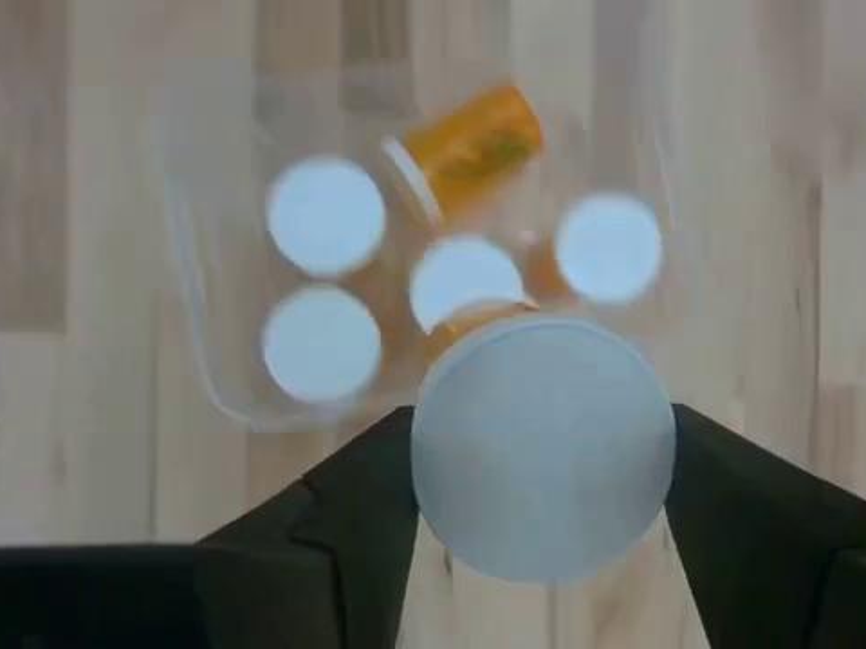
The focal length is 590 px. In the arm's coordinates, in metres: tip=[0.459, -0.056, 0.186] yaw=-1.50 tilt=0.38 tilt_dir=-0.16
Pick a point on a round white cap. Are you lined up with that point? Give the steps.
Round white cap: at (543, 415)
Going straight down, the gripper lands at: (539, 426)
Offset right in the picture ~ -0.002 m
Offset up in the picture ~ 0.004 m
Picture right, in the arm's axes = (cos(yaw), sin(yaw)) = (cos(-1.50), sin(-1.50)) = (0.071, -0.997)
Picture up, in the arm's axes = (-sin(yaw), cos(yaw)) = (0.997, 0.071)
Move = offset right * picture right + offset up * picture up = -0.002 * (0.071, -0.997) + 0.004 * (0.997, 0.071) = (0.004, 0.002) m
Target = tip + move = (0.459, -0.056) + (0.004, 0.002) = (0.463, -0.054) m
Distance to move = sqrt(0.004**2 + 0.002**2) = 0.004 m
Lined up (within 0.02 m)? 0.004 < 0.02, so yes
